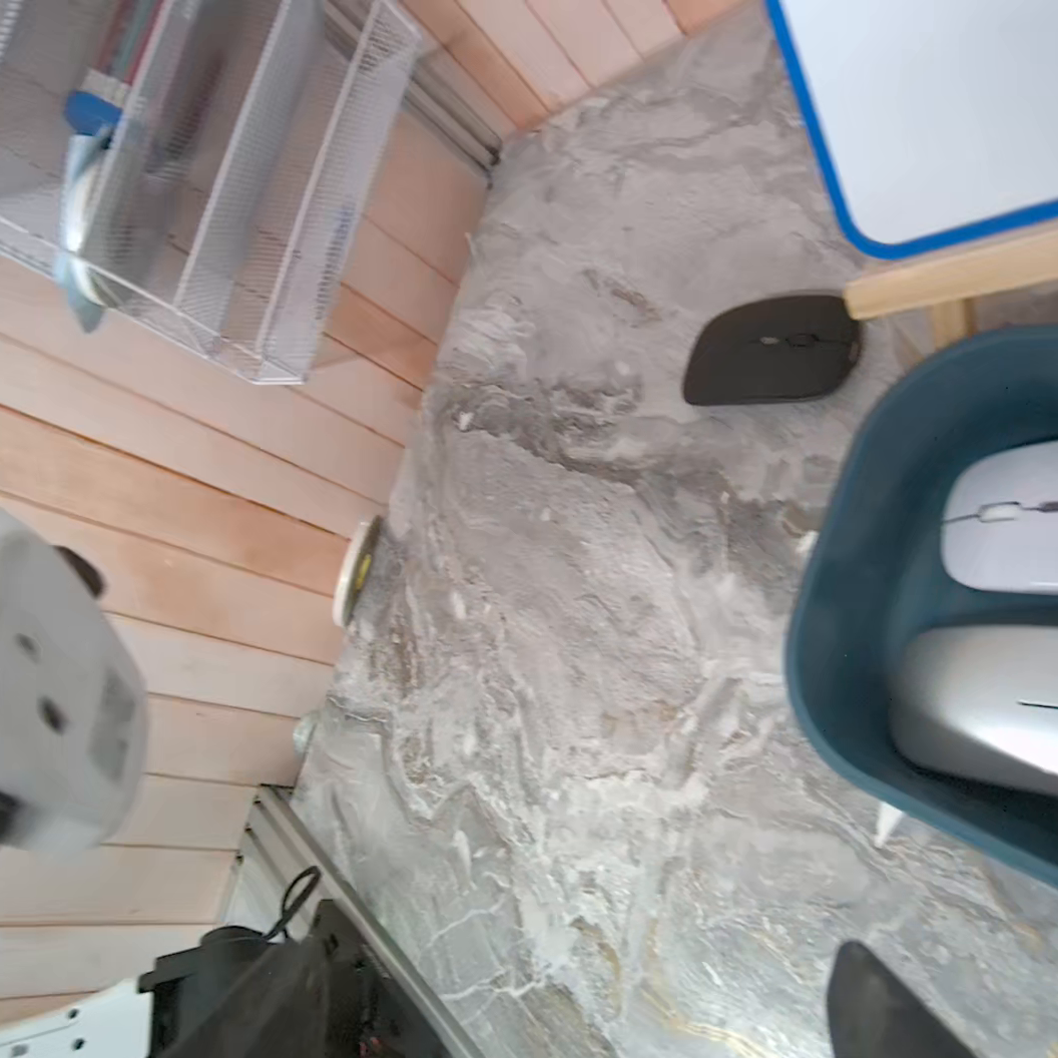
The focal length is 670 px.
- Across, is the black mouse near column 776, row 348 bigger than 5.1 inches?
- no
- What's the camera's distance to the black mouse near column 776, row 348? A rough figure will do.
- Its depth is about 15 inches.
